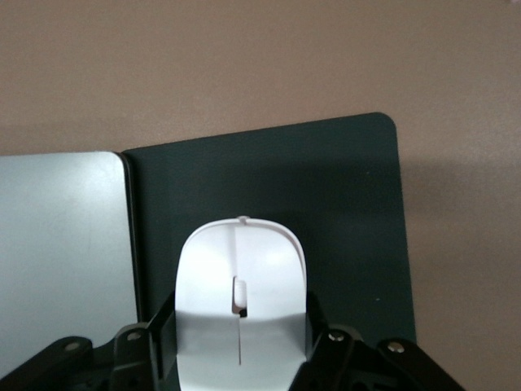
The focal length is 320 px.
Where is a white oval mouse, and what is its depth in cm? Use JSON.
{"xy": [241, 280], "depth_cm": 12.6}
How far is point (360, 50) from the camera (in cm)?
17.4
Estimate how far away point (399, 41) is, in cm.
17.2
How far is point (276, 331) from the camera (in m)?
0.129
